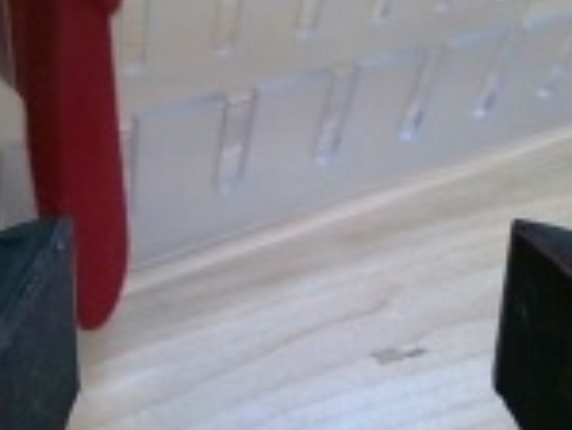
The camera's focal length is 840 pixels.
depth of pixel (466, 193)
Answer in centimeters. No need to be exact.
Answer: ~37 centimeters
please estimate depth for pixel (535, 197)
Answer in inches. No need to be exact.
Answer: ~15 inches
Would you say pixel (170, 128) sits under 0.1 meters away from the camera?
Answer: Nope
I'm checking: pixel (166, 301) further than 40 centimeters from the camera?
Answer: Nope
